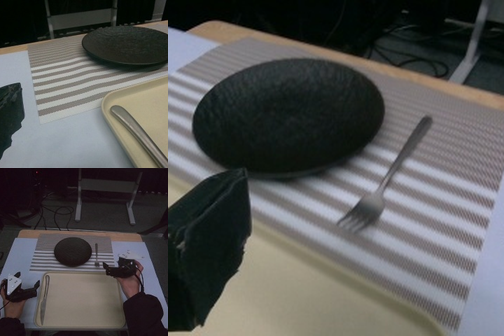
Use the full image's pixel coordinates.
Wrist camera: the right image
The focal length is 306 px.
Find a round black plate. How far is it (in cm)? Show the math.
Location: (287, 117)
Endpoints: (193, 117), (383, 117)
Size in pixels = 383 - 193 = 190 px
Real size ~ 20.3 cm
Depth = focal length * real size / size in pixels = 306 * 20.3 / 190 = 32.7 cm
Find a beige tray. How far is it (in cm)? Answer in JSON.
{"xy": [282, 294], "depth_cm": 22.0}
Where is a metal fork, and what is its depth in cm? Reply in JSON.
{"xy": [387, 179], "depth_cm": 29.0}
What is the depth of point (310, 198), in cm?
28.1
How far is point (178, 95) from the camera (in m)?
0.392
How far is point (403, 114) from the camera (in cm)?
36.3
